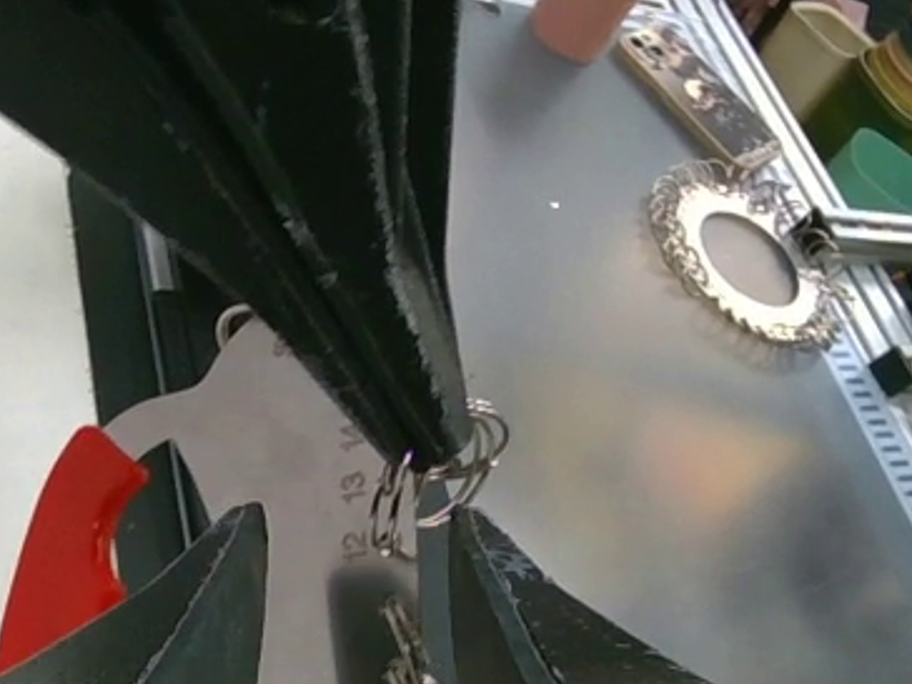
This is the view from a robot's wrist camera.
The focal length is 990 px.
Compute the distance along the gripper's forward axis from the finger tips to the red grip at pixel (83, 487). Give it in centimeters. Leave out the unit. 3.1
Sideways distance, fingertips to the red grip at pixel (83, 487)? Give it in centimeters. 5.4 to the left
